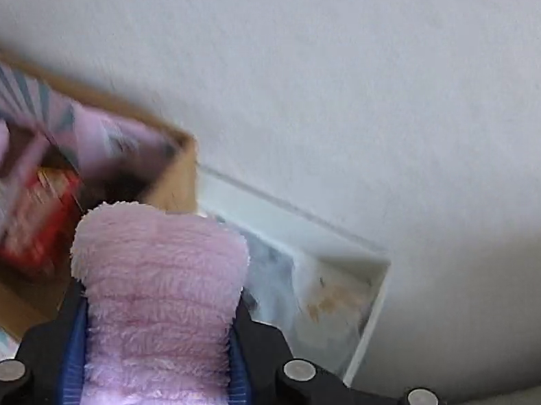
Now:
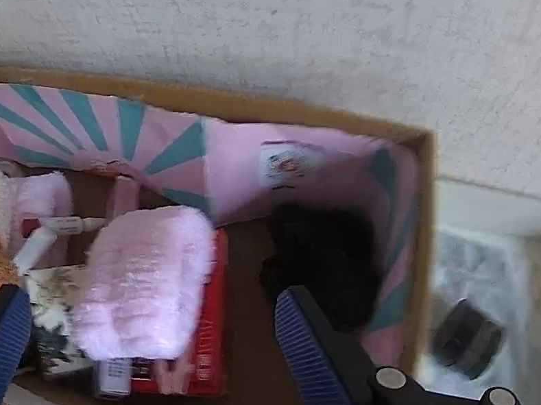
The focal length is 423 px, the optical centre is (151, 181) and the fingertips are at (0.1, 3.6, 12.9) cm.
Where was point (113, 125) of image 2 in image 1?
[36, 97]
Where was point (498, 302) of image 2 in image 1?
[275, 298]
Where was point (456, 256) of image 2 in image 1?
[250, 250]
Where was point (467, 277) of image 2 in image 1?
[255, 269]
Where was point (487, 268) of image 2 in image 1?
[274, 268]
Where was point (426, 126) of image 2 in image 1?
[195, 134]
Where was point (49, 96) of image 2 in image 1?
[6, 70]
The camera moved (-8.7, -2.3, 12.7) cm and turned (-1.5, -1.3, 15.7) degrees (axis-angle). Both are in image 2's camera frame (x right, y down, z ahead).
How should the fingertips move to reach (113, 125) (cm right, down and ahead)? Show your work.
Same point in image 1: (36, 97)
Lens distortion: too large to triangulate
Depth ≈ 21.4 cm
Right of the camera = (x - centre x) · depth / focal length = (113 - 151) · 21.4 / 423 = -1.9 cm
Down from the camera = (y - centre y) · depth / focal length = (125 - 181) · 21.4 / 423 = -2.8 cm
From the fingertips = (right, down, depth) - fingertips = (-1.9, -2.8, 21.4) - (0.1, 3.6, 12.9) = (-2.0, -6.4, 8.5) cm
Between the fingers? no
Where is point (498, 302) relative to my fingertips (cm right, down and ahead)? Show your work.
Same point in image 1: (275, 298)
Lens distortion: too large to triangulate
Depth ≈ 17.9 cm
Right of the camera ≈ 20.6 cm
Down from the camera ≈ 7.2 cm
From the fingertips = (right, down, depth) - fingertips = (20.6, 7.2, 17.9) - (0.1, 3.6, 12.9) = (20.5, 3.6, 5.0) cm
Between the fingers? no
